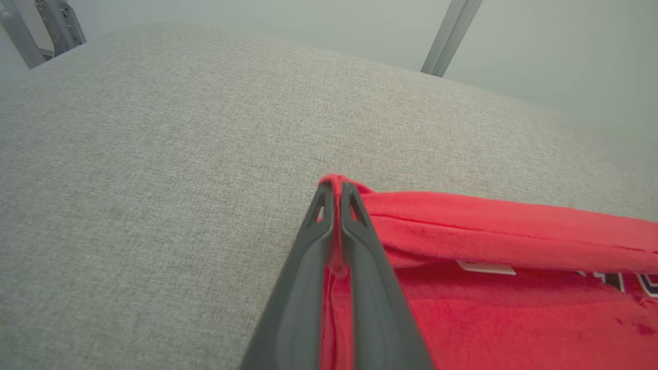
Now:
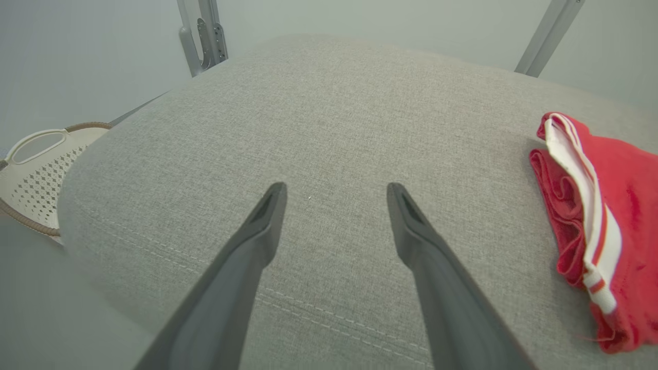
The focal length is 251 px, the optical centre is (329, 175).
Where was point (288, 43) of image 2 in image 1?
[120, 44]
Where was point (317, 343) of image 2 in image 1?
out of view
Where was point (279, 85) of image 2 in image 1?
[62, 133]
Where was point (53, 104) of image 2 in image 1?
out of view
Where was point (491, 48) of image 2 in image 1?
[398, 41]
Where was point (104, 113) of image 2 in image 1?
out of view
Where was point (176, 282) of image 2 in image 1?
out of view
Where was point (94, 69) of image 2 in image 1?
out of view
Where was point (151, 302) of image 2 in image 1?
out of view
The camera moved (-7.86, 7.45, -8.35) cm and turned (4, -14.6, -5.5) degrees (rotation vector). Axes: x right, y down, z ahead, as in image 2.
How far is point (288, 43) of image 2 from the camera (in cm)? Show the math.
Match in image 1: (120, 44)
Lens distortion: too large to triangulate
Estimated depth ≈ 42.0 cm
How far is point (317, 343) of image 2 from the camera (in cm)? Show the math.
Match in image 1: out of view, so can't triangulate
Estimated depth ≈ 14.9 cm
